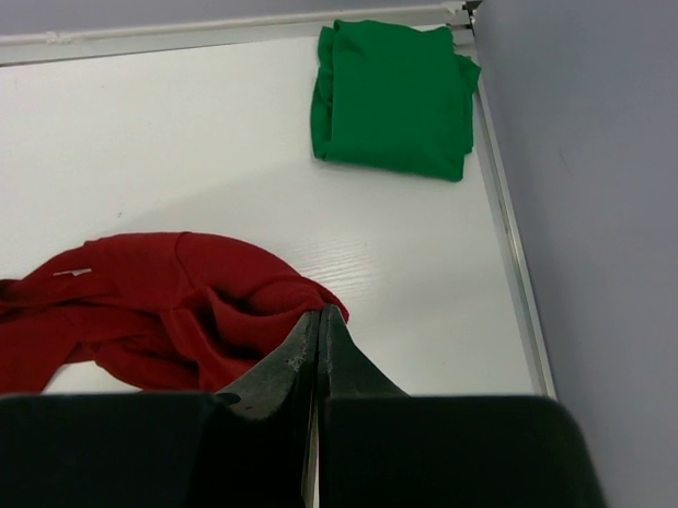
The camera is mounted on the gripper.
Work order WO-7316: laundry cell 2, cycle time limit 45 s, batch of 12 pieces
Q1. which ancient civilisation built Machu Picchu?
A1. the Inca

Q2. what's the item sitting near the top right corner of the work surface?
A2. neatly folded green cloth

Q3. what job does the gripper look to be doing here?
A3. folding clothes

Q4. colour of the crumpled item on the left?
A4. red

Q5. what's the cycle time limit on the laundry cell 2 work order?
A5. The cycle time limit is 45 s.

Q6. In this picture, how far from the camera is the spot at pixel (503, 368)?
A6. 541 millimeters

